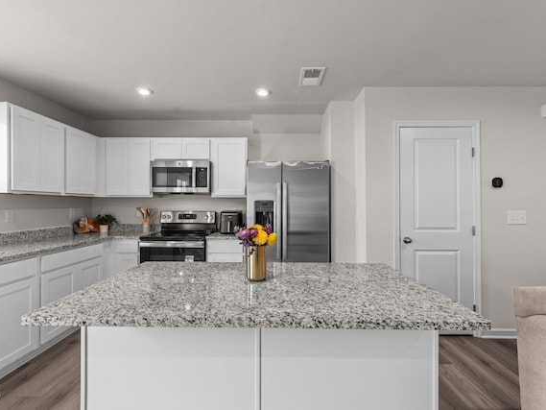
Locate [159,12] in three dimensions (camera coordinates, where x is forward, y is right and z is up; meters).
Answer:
(2.02, -0.70, 1.18)

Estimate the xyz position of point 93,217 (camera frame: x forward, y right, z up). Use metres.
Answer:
(4.51, -2.46, -0.17)

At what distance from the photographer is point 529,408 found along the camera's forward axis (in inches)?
68.6

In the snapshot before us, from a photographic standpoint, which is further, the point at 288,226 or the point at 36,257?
the point at 288,226

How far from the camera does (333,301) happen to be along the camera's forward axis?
4.16 feet

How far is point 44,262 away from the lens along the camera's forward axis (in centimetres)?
277

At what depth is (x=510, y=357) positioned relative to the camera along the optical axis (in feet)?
9.24

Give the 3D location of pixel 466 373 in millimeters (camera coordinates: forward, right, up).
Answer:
(2541, 1497, -1297)

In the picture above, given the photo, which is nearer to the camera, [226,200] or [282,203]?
[282,203]

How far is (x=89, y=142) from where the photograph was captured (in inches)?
156

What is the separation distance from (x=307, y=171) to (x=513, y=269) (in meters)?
2.30

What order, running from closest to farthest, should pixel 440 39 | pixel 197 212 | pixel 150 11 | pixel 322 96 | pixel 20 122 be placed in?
pixel 150 11 < pixel 440 39 < pixel 20 122 < pixel 322 96 < pixel 197 212

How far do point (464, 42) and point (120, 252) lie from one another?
12.8 ft

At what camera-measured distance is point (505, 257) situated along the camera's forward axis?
3.30 metres

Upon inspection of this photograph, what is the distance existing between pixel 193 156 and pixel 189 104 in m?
0.66

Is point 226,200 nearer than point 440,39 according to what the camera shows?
No

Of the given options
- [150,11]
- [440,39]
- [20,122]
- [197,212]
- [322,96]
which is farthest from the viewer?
[197,212]

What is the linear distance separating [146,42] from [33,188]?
5.80ft

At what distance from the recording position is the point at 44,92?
11.3 ft

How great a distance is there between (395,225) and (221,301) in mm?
2496

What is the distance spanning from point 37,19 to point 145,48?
2.17 ft

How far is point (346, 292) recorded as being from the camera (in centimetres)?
141

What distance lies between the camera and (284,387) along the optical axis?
1257 mm
